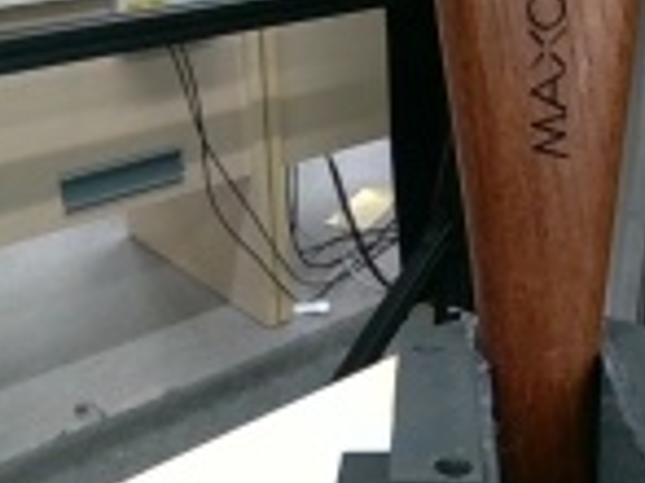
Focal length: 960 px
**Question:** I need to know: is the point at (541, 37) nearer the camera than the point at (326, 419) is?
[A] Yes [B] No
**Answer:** A

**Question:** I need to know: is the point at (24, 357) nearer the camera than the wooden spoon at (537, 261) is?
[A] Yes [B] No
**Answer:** B

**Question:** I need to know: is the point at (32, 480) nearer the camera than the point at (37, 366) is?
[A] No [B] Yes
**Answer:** B

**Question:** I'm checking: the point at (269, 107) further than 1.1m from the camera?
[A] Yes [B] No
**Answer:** A

